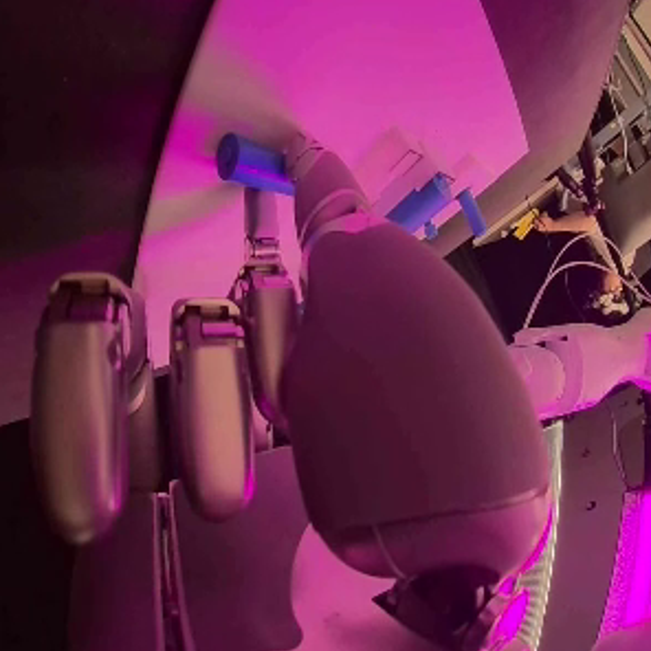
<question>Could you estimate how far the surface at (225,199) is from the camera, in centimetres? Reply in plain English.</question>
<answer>The surface at (225,199) has a depth from the camera of 12.7 cm.</answer>
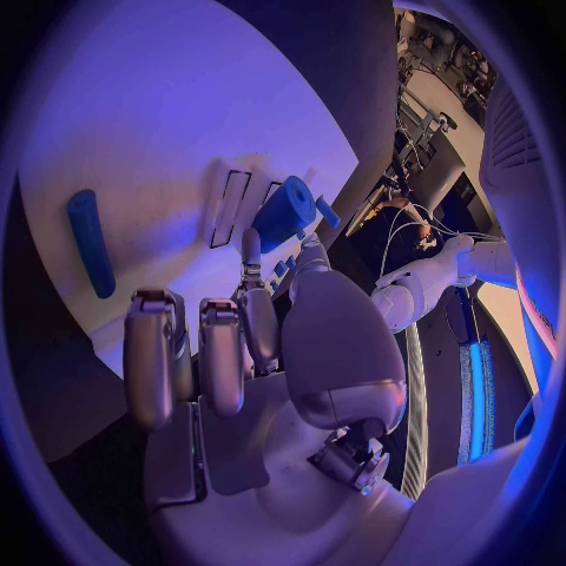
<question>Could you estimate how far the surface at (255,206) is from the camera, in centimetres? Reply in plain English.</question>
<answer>The surface at (255,206) has a depth from the camera of 12.1 cm.</answer>
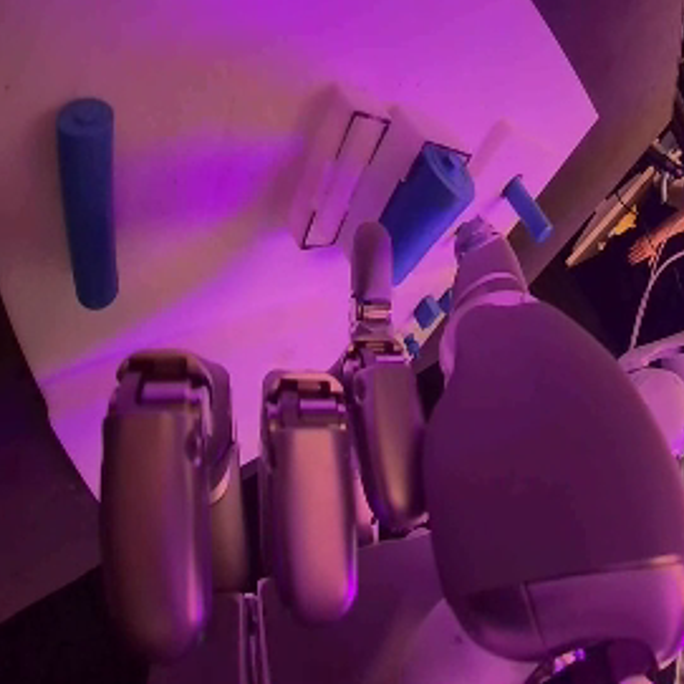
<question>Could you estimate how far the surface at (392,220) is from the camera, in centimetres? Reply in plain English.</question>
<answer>The surface at (392,220) has a depth from the camera of 14.9 cm.</answer>
